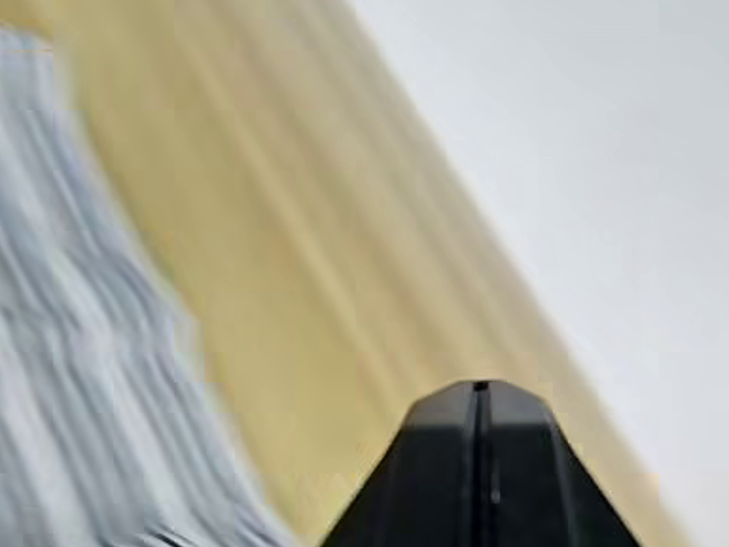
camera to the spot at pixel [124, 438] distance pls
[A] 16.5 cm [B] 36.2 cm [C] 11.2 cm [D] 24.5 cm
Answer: [D]
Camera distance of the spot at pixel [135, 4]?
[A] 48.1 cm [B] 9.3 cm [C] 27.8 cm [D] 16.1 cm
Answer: [A]
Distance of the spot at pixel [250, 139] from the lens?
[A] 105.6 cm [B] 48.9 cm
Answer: [B]
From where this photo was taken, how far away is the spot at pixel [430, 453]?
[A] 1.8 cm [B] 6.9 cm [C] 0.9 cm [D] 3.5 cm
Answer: [B]
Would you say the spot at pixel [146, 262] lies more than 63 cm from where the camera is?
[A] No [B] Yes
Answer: [A]
